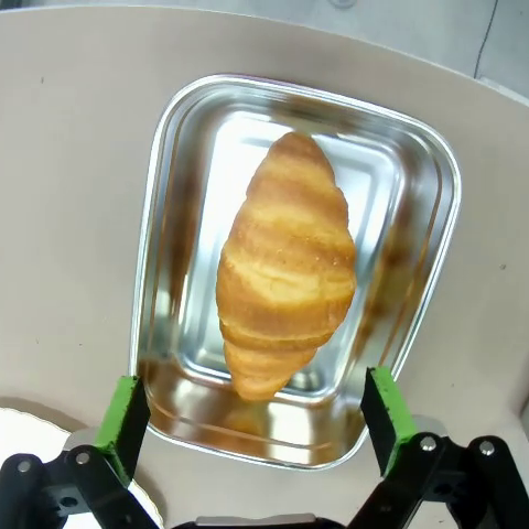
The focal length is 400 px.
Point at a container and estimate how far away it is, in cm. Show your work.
Location: (396, 171)
Edges: (139, 242), (424, 307)
Size in pixels = sqrt((424 - 139)**2 + (307 - 242)**2) = 292 px
Real size ~ 12.7 cm
Depth = focal length * real size / size in pixels = 400 * 12.7 / 292 = 17.4 cm
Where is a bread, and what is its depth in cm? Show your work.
Location: (285, 280)
Edges: (219, 266), (353, 266)
Size in pixels = 353 - 219 = 134 px
Real size ~ 6.3 cm
Depth = focal length * real size / size in pixels = 400 * 6.3 / 134 = 18.8 cm
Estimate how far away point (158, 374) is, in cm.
22.5
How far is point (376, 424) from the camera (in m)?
0.116
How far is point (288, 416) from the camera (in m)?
0.232
